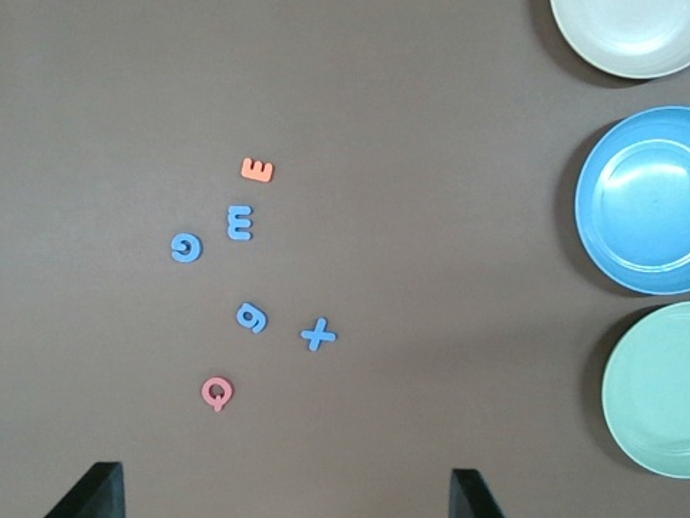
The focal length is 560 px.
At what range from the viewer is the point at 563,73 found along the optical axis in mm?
615

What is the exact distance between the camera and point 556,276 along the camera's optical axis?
0.62 metres

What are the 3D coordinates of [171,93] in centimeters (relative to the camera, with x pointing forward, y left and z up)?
(60.1, 18.9, 17.9)

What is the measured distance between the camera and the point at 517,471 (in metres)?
0.63

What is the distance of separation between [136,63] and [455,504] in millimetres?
591

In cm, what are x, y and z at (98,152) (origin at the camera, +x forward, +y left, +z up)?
(60.1, 27.1, 11.7)

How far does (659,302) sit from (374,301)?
319 mm

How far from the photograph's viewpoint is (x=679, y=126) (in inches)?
23.89

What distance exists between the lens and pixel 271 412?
2.032ft

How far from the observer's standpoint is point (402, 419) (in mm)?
625

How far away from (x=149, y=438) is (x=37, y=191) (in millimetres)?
304

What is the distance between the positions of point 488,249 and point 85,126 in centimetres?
46.3

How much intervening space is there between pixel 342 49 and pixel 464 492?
551 millimetres

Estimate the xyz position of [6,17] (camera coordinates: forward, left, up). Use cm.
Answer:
(59.1, 36.6, 26.0)

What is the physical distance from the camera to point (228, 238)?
2.000 feet

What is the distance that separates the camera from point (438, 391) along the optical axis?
62.5 cm

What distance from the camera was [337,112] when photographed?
60.8 cm

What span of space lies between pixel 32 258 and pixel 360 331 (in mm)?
375
